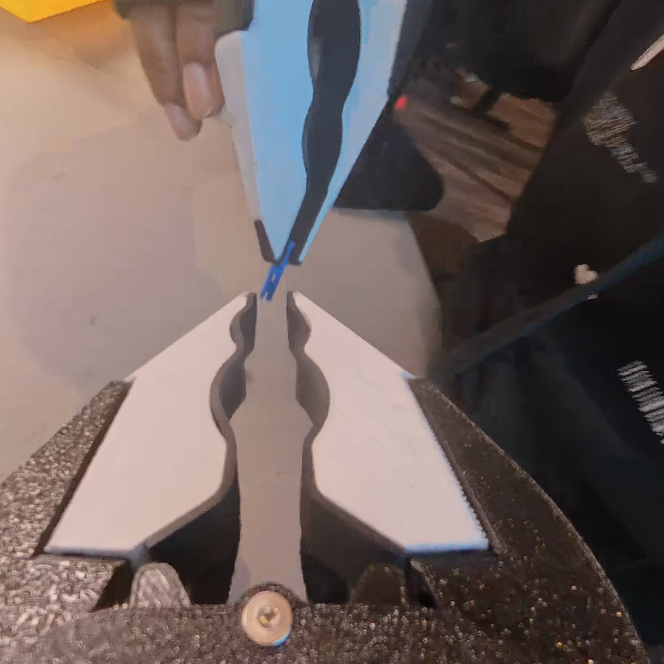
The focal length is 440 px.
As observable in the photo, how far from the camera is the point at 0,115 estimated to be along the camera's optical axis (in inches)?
8.92

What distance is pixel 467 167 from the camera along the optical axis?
102.04 inches

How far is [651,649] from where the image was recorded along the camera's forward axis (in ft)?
0.520

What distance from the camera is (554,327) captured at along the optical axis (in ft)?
0.728

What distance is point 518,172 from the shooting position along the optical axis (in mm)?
2893

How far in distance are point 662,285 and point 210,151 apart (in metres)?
0.268

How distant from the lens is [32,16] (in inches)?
11.09

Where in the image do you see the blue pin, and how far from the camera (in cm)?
(275,275), 15.6 cm

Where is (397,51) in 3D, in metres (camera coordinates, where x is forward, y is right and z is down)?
(0.151, 0.020, -0.093)

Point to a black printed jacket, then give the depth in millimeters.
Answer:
(631, 216), 217 millimeters

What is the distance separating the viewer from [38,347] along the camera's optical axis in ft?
0.544

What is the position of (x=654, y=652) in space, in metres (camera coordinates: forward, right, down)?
(0.157, 0.106, 0.108)

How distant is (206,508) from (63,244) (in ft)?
0.616

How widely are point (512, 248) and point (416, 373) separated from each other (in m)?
0.095

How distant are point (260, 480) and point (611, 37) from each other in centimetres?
30.7

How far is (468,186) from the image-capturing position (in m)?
2.437
